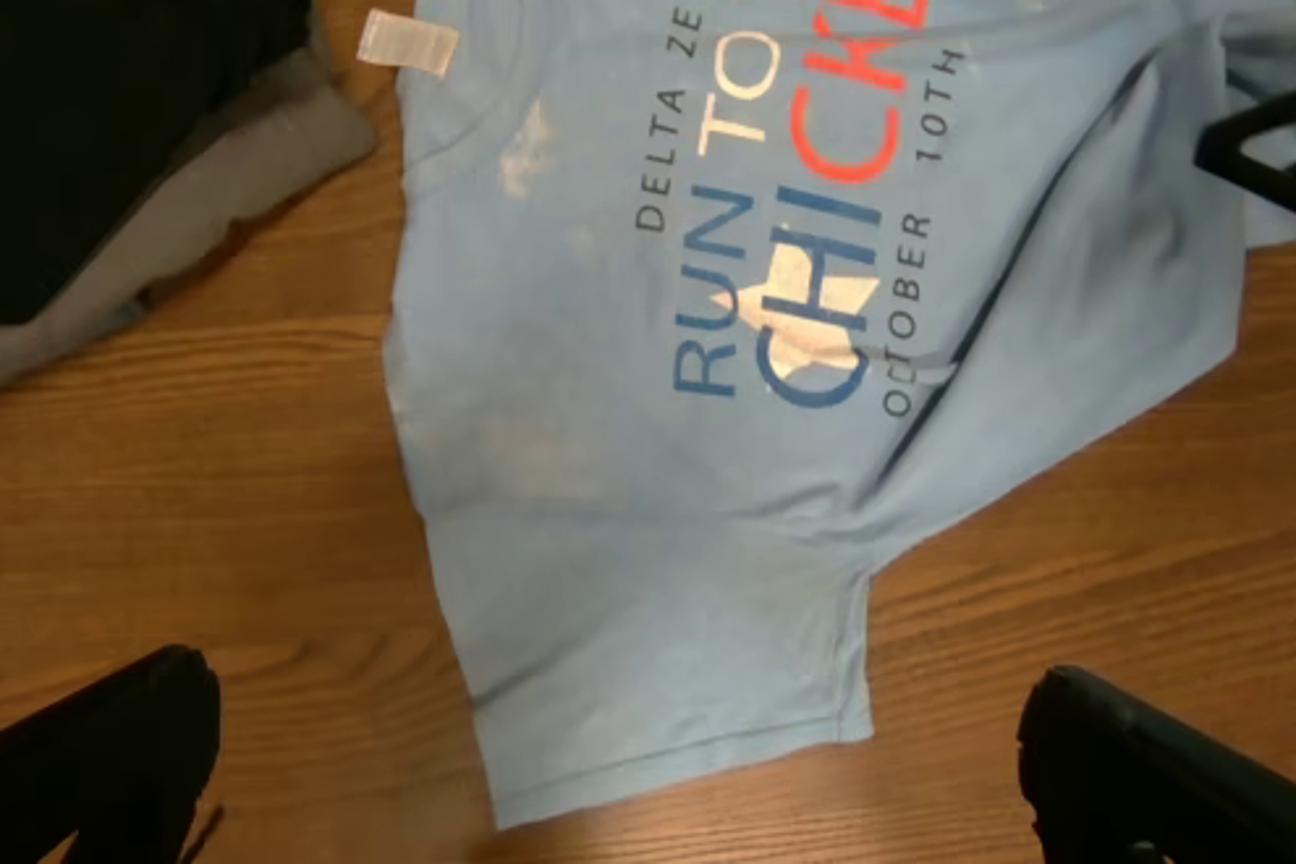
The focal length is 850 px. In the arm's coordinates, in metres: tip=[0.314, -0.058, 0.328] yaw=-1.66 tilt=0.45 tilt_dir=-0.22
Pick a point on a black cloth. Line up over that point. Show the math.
Black cloth: at (14, 51)
Where the gripper would land: (581, 457)
Error right in the image ≈ -0.210 m
Error up in the image ≈ 0.156 m
Image right, in the arm's axes = (cos(yaw), sin(yaw)) = (cos(-1.66), sin(-1.66)) = (-0.089, -0.996)
Image up, in the arm's axes = (-sin(yaw), cos(yaw)) = (0.996, -0.089)
Move = error right · image right + error up · image up = -0.210 · (-0.089, -0.996) + 0.156 · (0.996, -0.089) = (0.174, 0.195) m
Goal = tip + move = (0.314, -0.058) + (0.174, 0.195) = (0.488, 0.137) m
Length of the move = √(0.174² + 0.195²) = 0.261 m
Already lined up (within 0.02 m)? 0.261 ≥ 0.02, so no
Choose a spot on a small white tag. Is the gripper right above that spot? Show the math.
Small white tag: at (409, 43)
Where the gripper would land: (581, 457)
Error right in the image ≈ -0.088 m
Error up in the image ≈ 0.206 m
Image right, in the arm's axes = (cos(yaw), sin(yaw)) = (cos(-1.66), sin(-1.66)) = (-0.089, -0.996)
Image up, in the arm's axes = (-sin(yaw), cos(yaw)) = (0.996, -0.089)
Move = error right · image right + error up · image up = -0.088 · (-0.089, -0.996) + 0.206 · (0.996, -0.089) = (0.213, 0.069) m
Goal = tip + move = (0.314, -0.058) + (0.213, 0.069) = (0.527, 0.011) m
Length of the move = √(0.213² + 0.069²) = 0.224 m
Lined up (within 0.02 m)? 0.224 ≥ 0.02, so no
